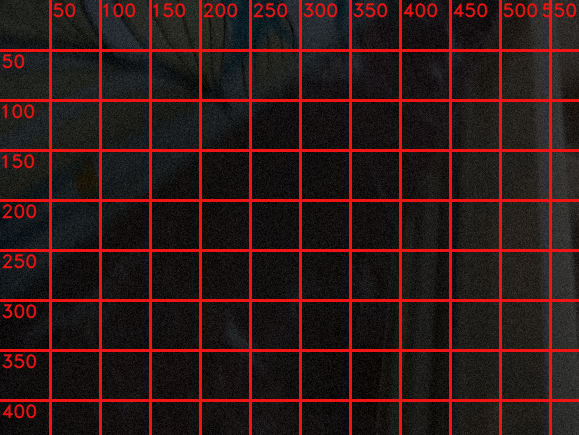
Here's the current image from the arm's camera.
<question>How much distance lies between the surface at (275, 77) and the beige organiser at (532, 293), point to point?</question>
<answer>17.0 in.</answer>
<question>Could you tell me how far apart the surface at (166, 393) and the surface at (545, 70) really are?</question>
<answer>13.9 in.</answer>
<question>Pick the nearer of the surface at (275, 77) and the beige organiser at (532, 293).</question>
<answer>The beige organiser at (532, 293).</answer>
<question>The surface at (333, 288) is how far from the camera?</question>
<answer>14.3 in.</answer>
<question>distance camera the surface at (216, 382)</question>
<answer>13.8 in.</answer>
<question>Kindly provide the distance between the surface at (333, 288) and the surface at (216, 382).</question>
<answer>4.8 in.</answer>
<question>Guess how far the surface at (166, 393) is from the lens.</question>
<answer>13.9 in.</answer>
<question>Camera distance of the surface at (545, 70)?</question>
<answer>3.5 in.</answer>
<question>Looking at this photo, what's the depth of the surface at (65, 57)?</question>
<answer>12.6 in.</answer>
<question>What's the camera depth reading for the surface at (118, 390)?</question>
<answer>14.1 in.</answer>
